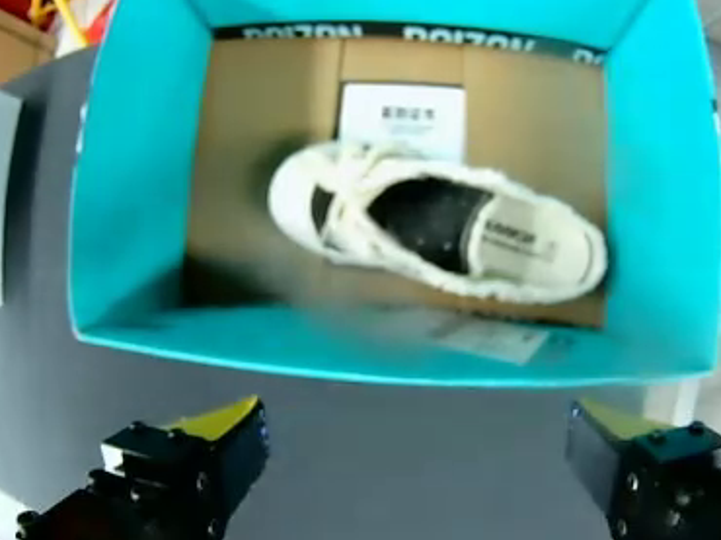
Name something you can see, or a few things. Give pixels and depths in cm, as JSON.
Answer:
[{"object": "teal box", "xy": [384, 338], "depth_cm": 25.5}]

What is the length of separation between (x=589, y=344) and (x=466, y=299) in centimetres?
11.3

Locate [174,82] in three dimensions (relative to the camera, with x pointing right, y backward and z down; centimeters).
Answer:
(-16.8, -30.9, -15.9)

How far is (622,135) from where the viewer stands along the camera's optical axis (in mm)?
283

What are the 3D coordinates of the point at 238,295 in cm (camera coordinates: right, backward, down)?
(-11.0, -36.2, 2.3)

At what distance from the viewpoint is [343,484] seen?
361 millimetres

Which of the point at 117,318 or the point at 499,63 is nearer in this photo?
the point at 117,318

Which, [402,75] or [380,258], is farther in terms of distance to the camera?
[402,75]

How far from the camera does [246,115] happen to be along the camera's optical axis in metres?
0.356

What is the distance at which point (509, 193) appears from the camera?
0.826 feet

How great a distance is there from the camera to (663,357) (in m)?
0.207

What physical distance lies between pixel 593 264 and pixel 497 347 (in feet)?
0.354

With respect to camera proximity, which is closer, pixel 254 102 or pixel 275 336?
pixel 275 336

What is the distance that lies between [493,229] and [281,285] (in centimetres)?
18.5

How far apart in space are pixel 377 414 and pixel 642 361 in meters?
0.227

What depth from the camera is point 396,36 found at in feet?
1.071

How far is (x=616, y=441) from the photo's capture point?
0.080 m

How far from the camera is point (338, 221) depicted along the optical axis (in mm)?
280
